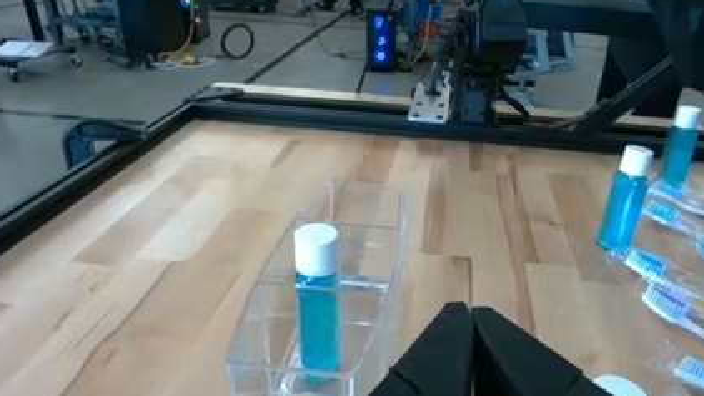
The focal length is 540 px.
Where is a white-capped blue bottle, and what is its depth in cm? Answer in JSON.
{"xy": [679, 145], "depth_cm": 60.0}
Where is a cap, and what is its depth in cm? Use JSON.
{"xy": [318, 235], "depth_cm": 28.2}
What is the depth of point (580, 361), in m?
0.35
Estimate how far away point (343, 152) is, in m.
0.65
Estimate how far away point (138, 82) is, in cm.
335.4
